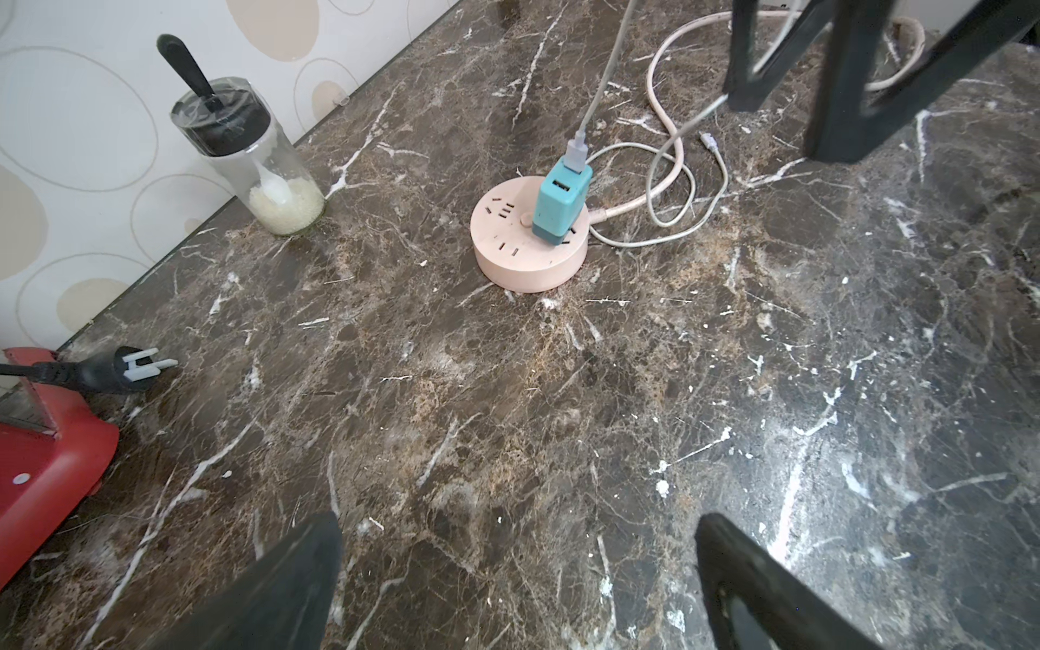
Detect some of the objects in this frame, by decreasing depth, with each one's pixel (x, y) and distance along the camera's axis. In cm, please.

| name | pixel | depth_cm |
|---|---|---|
| pink round power strip | [507, 251] | 29.3 |
| glass seasoning jar | [238, 134] | 28.5 |
| black power plug | [125, 369] | 27.5 |
| teal USB charger | [563, 193] | 24.6 |

